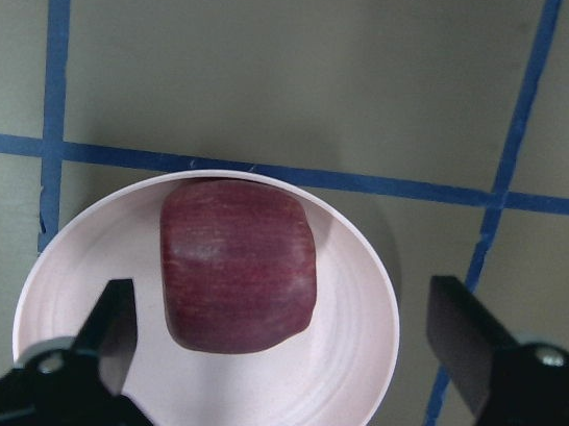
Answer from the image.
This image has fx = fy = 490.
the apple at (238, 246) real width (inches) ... 2.4
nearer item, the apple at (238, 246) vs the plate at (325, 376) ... apple
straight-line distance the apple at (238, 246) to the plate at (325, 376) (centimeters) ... 14.4
